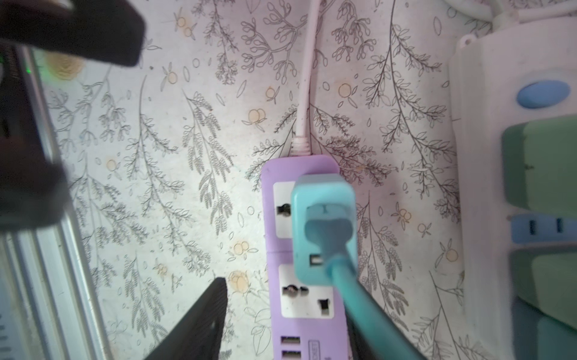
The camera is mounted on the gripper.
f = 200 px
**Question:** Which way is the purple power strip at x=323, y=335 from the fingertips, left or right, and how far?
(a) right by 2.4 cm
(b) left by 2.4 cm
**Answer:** a

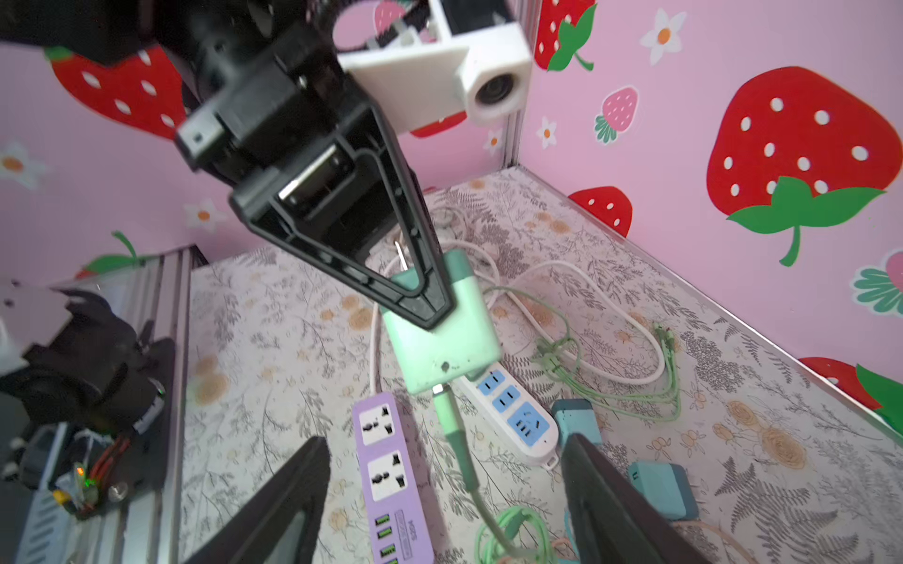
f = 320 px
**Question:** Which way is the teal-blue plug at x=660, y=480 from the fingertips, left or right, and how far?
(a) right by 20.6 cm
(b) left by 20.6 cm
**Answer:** a

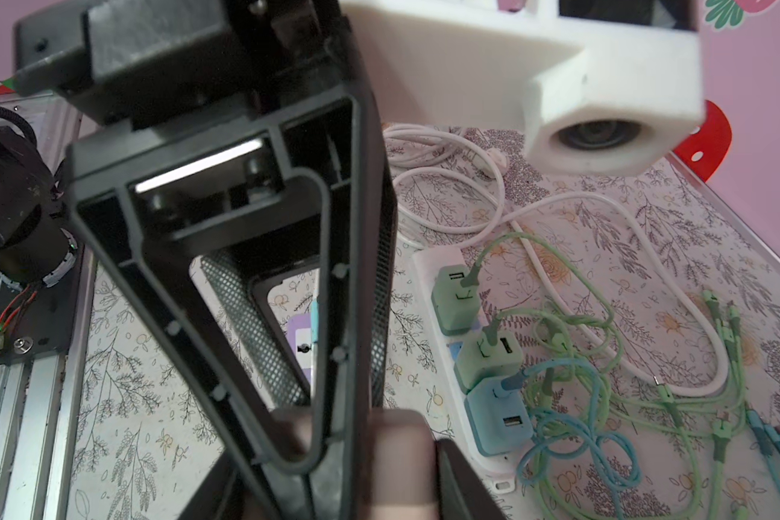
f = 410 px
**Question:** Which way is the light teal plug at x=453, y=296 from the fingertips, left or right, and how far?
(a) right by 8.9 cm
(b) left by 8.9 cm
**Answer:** a

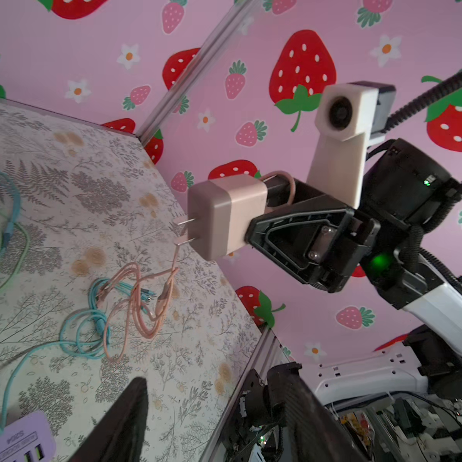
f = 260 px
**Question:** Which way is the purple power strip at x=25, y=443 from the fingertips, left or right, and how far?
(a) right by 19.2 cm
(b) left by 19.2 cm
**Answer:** b

